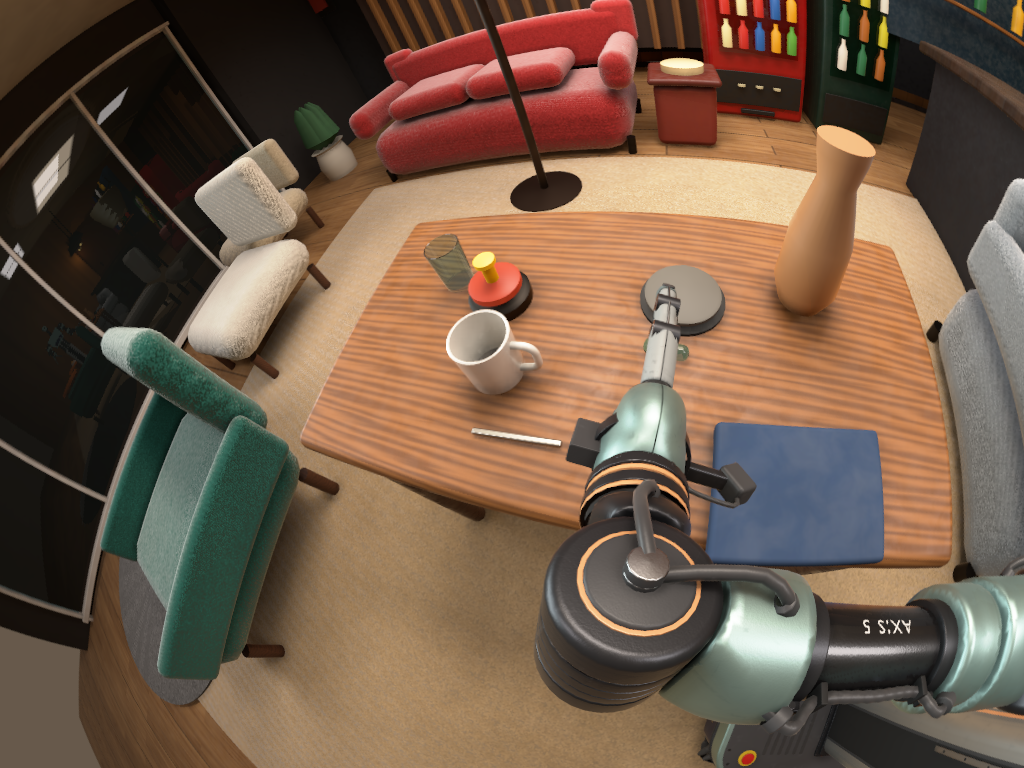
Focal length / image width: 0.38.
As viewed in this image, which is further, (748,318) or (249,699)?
(249,699)

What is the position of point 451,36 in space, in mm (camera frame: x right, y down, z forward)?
(-624, -3584, 2800)

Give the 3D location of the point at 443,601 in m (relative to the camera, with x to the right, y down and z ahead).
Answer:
(-0.229, 0.727, 1.135)

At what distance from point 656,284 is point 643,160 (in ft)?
6.536

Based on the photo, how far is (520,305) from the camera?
60.9 cm

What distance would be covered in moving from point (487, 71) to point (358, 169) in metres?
2.010

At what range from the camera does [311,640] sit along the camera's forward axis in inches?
45.68

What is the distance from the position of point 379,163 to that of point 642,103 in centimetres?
254.3

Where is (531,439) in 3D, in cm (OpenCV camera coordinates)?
(2.6, 7.3, 50.1)

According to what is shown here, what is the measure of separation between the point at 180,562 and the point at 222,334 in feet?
4.364

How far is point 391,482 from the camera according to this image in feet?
4.663

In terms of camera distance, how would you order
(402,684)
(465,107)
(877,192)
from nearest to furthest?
(402,684) → (877,192) → (465,107)

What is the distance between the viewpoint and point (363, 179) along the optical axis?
10.399ft

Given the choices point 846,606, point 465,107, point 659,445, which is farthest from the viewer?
point 465,107

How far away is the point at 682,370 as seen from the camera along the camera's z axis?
49.2 centimetres

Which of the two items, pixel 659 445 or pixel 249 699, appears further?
pixel 249 699

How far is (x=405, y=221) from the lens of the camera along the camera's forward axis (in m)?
2.378

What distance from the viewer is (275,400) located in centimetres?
189.7

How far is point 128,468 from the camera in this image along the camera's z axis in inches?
45.43

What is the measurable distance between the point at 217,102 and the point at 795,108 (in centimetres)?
530.1

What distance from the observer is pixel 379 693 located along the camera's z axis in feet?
3.287

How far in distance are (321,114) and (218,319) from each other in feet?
8.496

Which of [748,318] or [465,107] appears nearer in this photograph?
[748,318]
